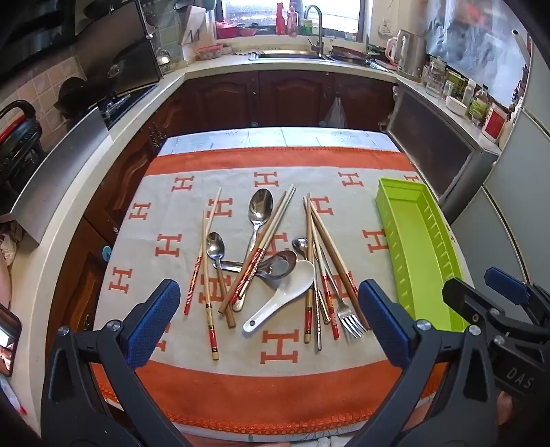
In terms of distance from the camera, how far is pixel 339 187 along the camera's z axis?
398 mm

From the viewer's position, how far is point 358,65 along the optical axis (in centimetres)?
83.3

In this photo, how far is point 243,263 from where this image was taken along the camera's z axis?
0.30 metres

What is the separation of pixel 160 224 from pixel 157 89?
2.029 ft

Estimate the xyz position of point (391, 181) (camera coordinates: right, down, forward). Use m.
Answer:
(0.231, -0.065, 0.351)

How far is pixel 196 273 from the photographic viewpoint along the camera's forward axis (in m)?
0.29

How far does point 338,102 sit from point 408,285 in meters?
0.98

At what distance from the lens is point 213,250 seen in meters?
0.31

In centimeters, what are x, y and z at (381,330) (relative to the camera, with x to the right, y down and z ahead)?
(5.1, 5.2, 7.6)

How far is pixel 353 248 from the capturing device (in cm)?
31.5

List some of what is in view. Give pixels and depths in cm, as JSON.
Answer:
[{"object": "cloth", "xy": [178, 212], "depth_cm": 36.6}, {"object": "utensils", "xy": [271, 261], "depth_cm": 28.7}]

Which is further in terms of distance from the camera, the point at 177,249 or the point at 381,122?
the point at 381,122

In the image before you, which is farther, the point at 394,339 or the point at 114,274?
the point at 114,274

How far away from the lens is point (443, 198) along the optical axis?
62.9 centimetres

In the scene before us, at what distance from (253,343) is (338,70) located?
1.08 m

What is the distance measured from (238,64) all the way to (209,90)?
0.19 meters

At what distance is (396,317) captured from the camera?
7.0cm

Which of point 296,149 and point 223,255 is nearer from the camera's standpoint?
point 223,255
